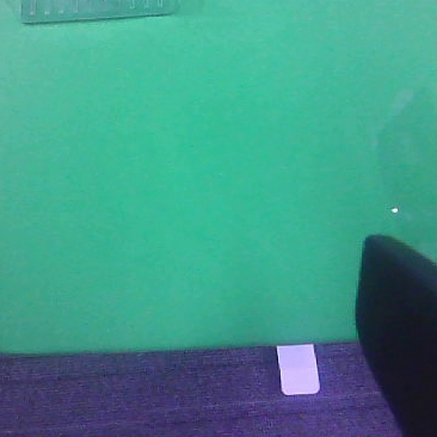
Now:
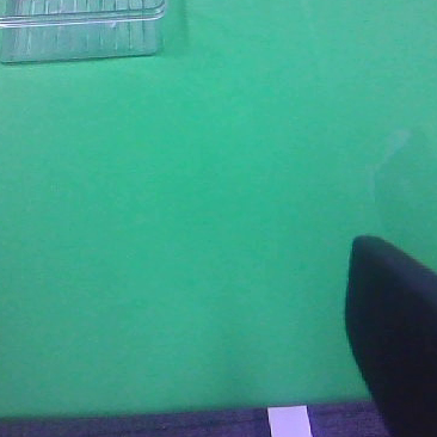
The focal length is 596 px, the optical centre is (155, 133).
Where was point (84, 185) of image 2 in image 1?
[104, 144]
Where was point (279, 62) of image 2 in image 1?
[292, 21]
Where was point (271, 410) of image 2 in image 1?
[274, 348]
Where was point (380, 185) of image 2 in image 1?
[383, 144]
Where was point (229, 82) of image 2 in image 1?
[242, 42]
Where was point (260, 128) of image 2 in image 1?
[271, 88]
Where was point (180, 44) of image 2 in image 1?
[195, 3]
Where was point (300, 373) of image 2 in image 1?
[301, 316]
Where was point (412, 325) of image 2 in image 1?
on the gripper
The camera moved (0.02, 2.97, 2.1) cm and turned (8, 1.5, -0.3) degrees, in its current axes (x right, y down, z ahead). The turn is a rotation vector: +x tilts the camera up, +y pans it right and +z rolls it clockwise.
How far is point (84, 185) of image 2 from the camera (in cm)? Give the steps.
Match in image 1: (104, 144)
Lens distortion: small
Without the rotation = (104, 144) rotated by (-8, -1.5, 0.3) degrees = (87, 228)
Parallax in y = 228 - 185 = 43 px
Pixels from centre = 228 - 133 = 95 px
Depth = (focal length * move down - pixels from centre * move ahead) / parallax = (596 * 2.97 - 95 * 2.1) / 43 = (1770.12 - 199.5) / 43 = 1570.62 / 43 = 36.5 cm
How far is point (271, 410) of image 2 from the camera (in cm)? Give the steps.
Match in image 1: (274, 348)
Lens distortion: small
Without the rotation = (274, 348) rotated by (-8, -1.5, 0.3) degrees = (263, 447)
Parallax in y = 447 - 410 = 37 px
Pixels from centre = 447 - 133 = 314 px
Depth = (focal length * move down - pixels from centre * move ahead) / parallax = (596 * 2.97 - 314 * 2.1) / 37 = (1770.12 - 659.4) / 37 = 1110.72 / 37 = 30.0 cm
